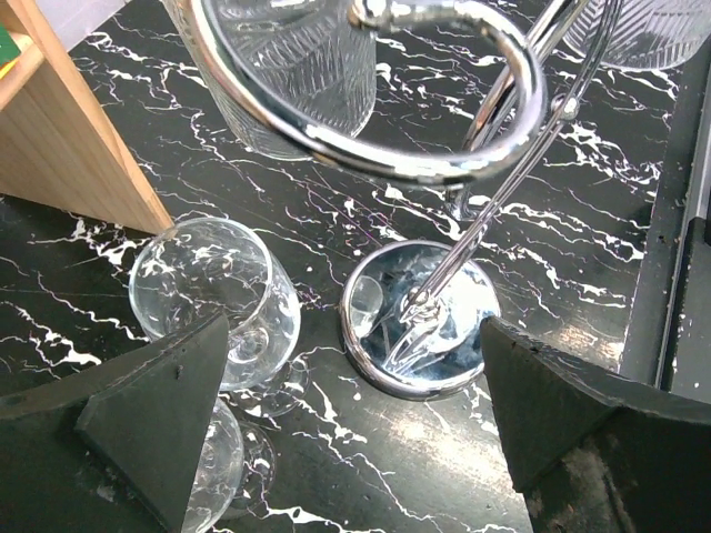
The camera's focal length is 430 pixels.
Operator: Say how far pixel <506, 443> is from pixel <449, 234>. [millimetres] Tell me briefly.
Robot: I get 326 mm.
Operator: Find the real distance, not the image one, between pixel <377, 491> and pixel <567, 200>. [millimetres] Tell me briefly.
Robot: About 344 mm.
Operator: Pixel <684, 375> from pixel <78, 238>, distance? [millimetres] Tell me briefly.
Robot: Around 575 mm, point to point.
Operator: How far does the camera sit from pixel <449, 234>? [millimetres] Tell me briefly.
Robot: The camera is 435 mm from pixel <449, 234>.
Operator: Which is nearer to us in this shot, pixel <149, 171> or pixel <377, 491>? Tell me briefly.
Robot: Pixel <377, 491> is closest.
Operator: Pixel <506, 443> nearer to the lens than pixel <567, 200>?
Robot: Yes.
